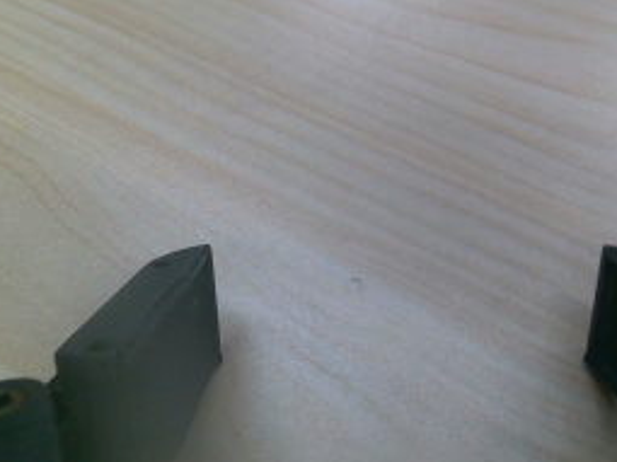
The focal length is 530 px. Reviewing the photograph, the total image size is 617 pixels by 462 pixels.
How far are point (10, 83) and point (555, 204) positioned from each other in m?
0.146

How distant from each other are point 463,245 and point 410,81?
0.052 m

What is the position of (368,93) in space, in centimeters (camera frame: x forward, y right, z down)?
(13.9, 1.6, -3.6)

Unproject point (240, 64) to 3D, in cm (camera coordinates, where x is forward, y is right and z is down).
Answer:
(14.8, -1.8, -4.6)

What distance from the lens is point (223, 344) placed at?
106 mm

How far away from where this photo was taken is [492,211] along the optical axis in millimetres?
117

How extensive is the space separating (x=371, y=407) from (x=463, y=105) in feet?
0.265

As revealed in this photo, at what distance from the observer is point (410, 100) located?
5.37 inches

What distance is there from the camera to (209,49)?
0.152 meters

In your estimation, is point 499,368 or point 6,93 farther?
point 6,93

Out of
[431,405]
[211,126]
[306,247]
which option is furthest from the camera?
[211,126]

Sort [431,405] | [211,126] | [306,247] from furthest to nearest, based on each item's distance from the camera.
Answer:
[211,126] > [306,247] > [431,405]

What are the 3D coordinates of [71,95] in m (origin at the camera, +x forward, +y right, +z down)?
(0.147, -0.063, -0.036)

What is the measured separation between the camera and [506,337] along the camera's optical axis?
0.333 ft

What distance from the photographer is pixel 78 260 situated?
0.393 ft

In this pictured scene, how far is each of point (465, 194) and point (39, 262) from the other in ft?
0.316

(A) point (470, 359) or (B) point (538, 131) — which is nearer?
(A) point (470, 359)

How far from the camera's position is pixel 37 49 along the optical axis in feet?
0.518

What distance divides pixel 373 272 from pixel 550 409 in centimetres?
4.4

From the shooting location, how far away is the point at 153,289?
73mm

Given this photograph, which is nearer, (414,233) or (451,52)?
(414,233)

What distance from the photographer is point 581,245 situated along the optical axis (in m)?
0.110

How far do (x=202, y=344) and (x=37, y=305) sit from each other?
5.0 centimetres
